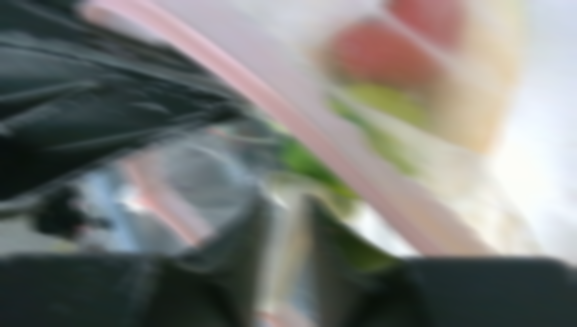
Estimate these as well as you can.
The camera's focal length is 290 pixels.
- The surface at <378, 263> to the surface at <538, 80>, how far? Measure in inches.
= 12.0
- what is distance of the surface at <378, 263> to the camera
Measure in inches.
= 2.7
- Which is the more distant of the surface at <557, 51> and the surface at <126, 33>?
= surface at <557, 51>
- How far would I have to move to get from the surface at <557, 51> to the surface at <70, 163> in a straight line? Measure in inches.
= 14.2
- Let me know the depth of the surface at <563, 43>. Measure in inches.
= 10.0
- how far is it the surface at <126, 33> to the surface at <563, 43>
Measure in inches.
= 13.5
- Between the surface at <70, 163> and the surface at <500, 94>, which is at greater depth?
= surface at <500, 94>
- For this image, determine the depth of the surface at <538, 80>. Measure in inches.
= 10.4
